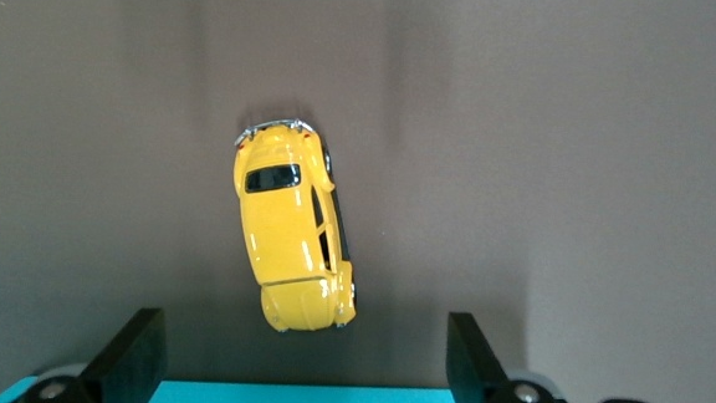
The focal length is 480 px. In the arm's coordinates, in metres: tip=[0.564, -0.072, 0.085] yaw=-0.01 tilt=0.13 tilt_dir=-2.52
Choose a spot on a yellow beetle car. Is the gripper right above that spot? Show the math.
Yellow beetle car: pixel (296, 245)
Going straight down, the gripper lands at: (333, 246)
Error right in the image: about -0.016 m
Error up in the image: about 0.004 m
Image right, in the arm's axes = (cos(yaw), sin(yaw)) = (cos(-0.01), sin(-0.01)) = (1.000, -0.010)
Image up, in the arm's axes = (-sin(yaw), cos(yaw)) = (0.010, 1.000)
Move = error right * image right + error up * image up = -0.016 * (1.000, -0.010) + 0.004 * (0.010, 1.000) = (-0.016, 0.004) m
Target = tip + move = (0.564, -0.072) + (-0.016, 0.004) = (0.548, -0.068) m
Distance to move = sqrt((-0.016)^2 + 0.004^2) = 0.016 m
Lined up (within 0.02 m)? 0.016 < 0.02, so yes
